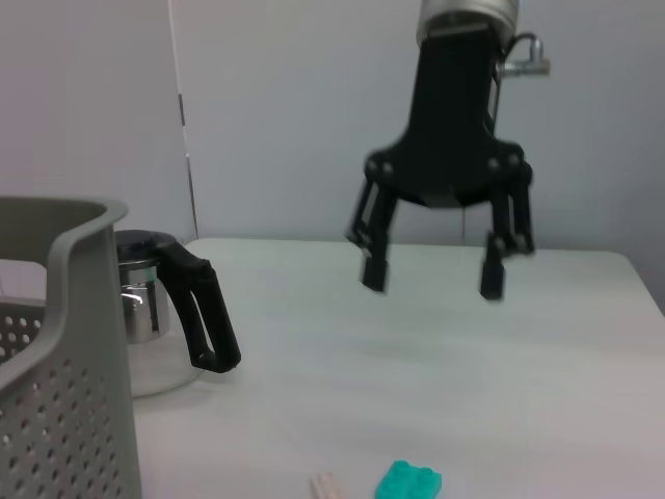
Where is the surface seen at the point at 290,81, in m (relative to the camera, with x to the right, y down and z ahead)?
(-0.045, -0.222, 0.817)

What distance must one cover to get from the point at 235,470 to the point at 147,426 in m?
0.088

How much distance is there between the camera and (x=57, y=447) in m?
0.260

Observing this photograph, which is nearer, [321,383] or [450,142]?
[450,142]

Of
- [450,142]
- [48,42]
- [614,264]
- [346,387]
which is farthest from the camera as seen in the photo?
[614,264]

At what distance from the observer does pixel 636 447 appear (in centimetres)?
41.5

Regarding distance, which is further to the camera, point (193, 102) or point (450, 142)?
point (193, 102)

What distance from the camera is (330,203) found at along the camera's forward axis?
861 mm

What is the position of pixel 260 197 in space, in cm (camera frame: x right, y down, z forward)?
(-9.0, -7.9, 88.0)

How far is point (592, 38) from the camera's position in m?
0.730

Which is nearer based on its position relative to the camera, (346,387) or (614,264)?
(346,387)

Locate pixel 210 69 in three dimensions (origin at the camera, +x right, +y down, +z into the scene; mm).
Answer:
(-150, -242, 832)

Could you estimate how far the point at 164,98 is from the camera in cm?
81.8

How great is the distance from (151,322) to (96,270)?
0.232 metres

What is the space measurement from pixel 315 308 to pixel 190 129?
357 millimetres

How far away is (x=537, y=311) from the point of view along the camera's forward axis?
621 millimetres

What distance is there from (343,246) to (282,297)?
17.9cm

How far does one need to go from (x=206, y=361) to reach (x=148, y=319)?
2.27 inches

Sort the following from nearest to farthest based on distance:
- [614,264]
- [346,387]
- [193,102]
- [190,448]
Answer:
[190,448] → [346,387] → [614,264] → [193,102]

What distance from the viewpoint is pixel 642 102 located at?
2.424 feet

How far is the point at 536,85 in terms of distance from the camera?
758mm

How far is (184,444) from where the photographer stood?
0.439m

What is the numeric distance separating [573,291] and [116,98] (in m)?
0.542
